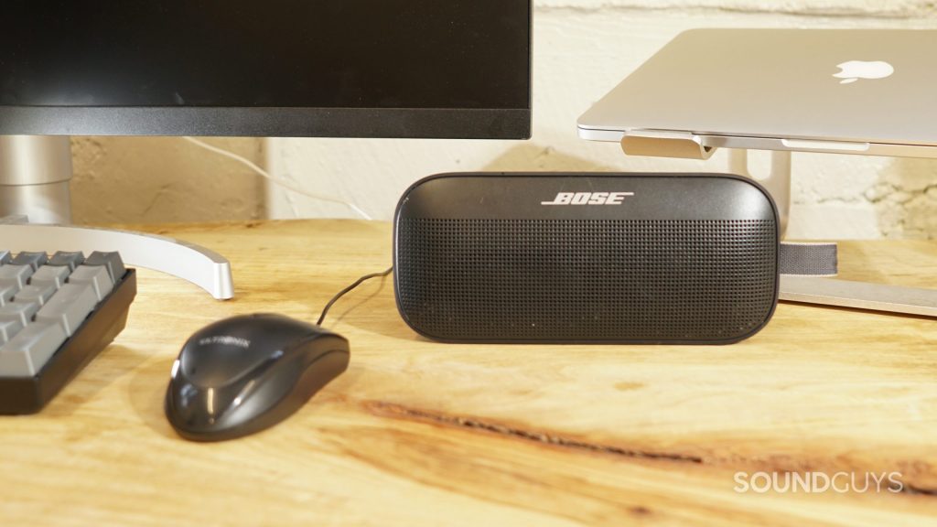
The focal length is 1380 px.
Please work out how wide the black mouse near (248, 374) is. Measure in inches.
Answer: 2.1 inches
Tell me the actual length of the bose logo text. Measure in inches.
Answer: 1.9 inches
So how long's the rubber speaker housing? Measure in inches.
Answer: 7.9 inches
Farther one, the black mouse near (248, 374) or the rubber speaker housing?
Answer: the rubber speaker housing
